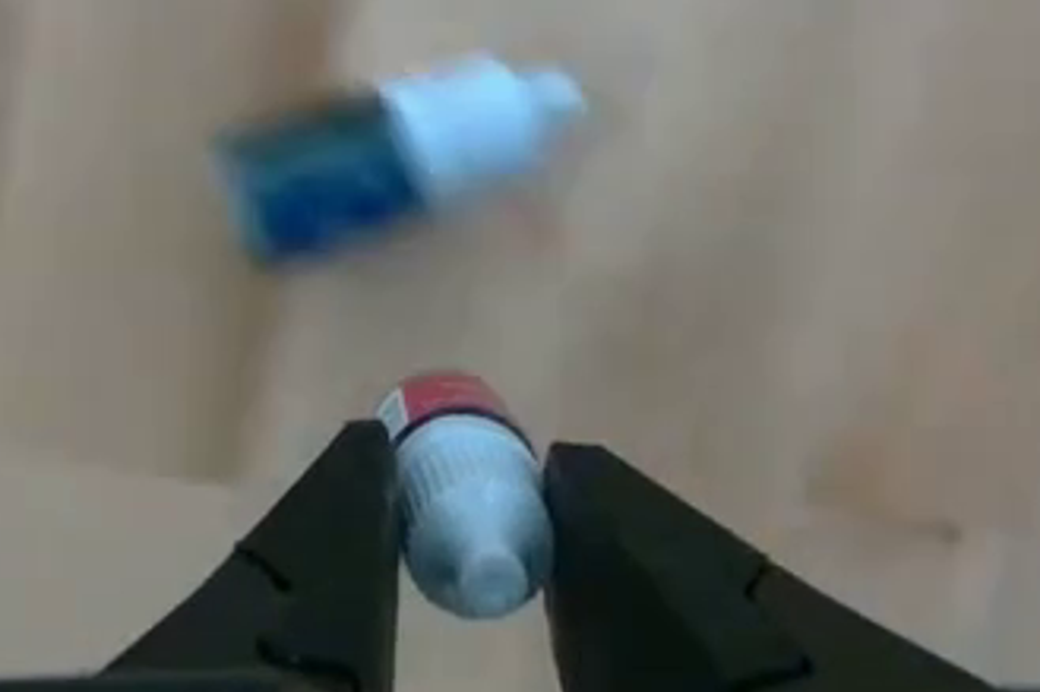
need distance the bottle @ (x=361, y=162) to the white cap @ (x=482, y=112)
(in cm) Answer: Approx. 1.7 centimeters
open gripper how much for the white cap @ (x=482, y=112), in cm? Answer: Approx. 1.6 centimeters
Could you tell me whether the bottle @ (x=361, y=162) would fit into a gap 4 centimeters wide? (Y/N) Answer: Y
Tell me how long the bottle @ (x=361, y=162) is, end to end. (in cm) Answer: Approx. 4.8 centimeters
